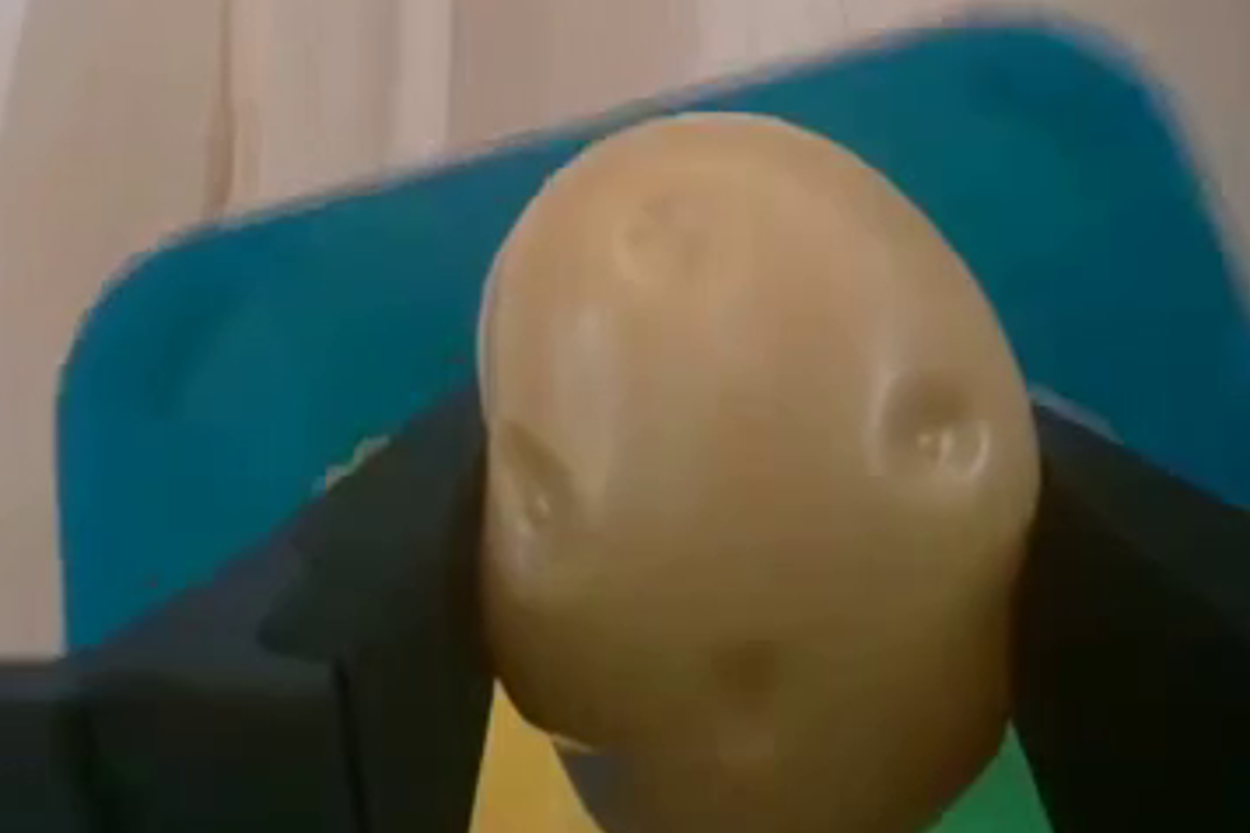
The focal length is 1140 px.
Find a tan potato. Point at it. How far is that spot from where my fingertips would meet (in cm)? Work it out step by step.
Where the fingertips would meet: at (712, 456), depth ≈ 10.9 cm
Tan potato: at (765, 477), depth ≈ 7.6 cm
Ahead = object depth − fingertip depth = 7.6 − 10.9 = -3.3 cm
Right of the fingertips ≈ 0.0 cm
Down from the fingertips ≈ -0.4 cm
Total distance = √(ahead² + right² + down²) = √((-3.3)² + 0.0² + (-0.4)²) = 3.3 cm
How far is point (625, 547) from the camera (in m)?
0.076
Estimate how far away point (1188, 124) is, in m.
0.181
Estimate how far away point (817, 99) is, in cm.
13.2
